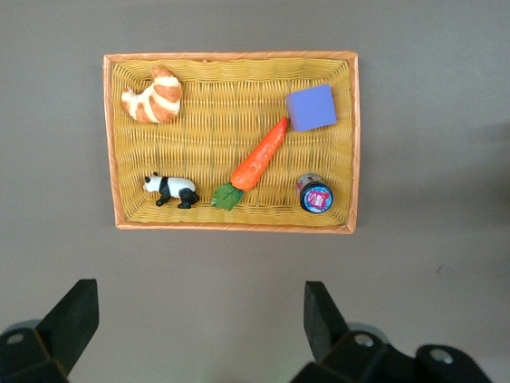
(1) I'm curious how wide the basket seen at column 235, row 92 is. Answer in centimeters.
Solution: 28.1 cm
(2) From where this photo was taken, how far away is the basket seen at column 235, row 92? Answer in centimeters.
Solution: 60.6 cm
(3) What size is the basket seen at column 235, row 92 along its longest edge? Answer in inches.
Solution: 15.8 in
